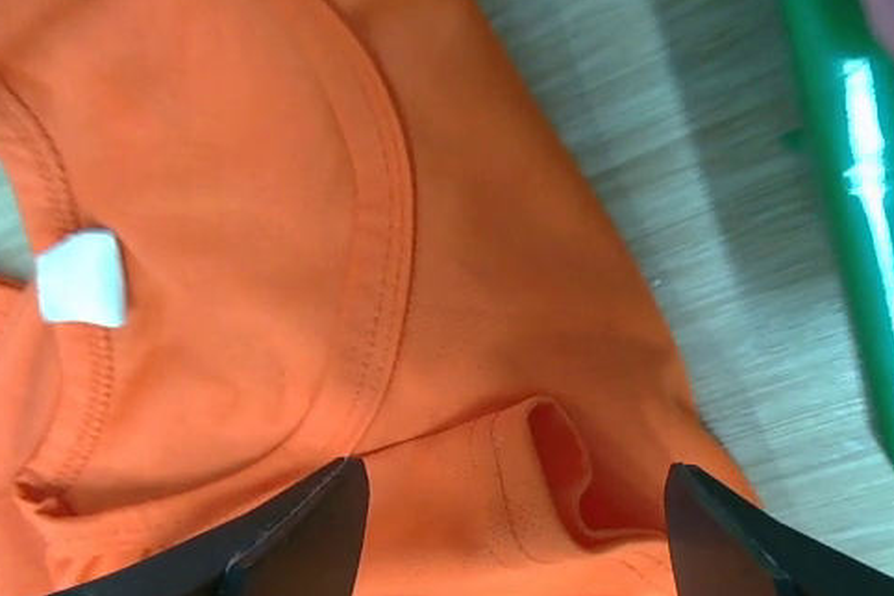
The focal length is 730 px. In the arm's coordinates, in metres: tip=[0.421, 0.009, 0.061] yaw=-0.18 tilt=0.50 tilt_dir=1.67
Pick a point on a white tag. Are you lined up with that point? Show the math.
White tag: at (80, 271)
Going straight down, the gripper lands at: (523, 439)
Error right in the image: about -0.110 m
Error up in the image: about 0.033 m
Image right, in the arm's axes = (cos(yaw), sin(yaw)) = (cos(-0.18), sin(-0.18)) = (0.984, -0.179)
Image up, in the arm's axes = (-sin(yaw), cos(yaw)) = (0.179, 0.984)
Move = error right * image right + error up * image up = -0.110 * (0.984, -0.179) + 0.033 * (0.179, 0.984) = (-0.102, 0.052) m
Goal = tip + move = (0.421, 0.009) + (-0.102, 0.052) = (0.319, 0.061) m
Distance to move = sqrt((-0.102)^2 + 0.052^2) = 0.114 m
Lined up (within 0.02 m)? 0.114 >= 0.02, so no
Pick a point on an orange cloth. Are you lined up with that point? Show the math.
Orange cloth: at (380, 271)
Going straight down, the gripper lands at: (523, 439)
Error right in the image: about -0.036 m
Error up in the image: about 0.035 m
Image right, in the arm's axes = (cos(yaw), sin(yaw)) = (cos(-0.18), sin(-0.18)) = (0.984, -0.179)
Image up, in the arm's axes = (-sin(yaw), cos(yaw)) = (0.179, 0.984)
Move = error right * image right + error up * image up = -0.036 * (0.984, -0.179) + 0.035 * (0.179, 0.984) = (-0.029, 0.041) m
Goal = tip + move = (0.421, 0.009) + (-0.029, 0.041) = (0.392, 0.050) m
Distance to move = sqrt((-0.029)^2 + 0.041^2) = 0.050 m
Lined up (within 0.02 m)? 0.050 >= 0.02, so no
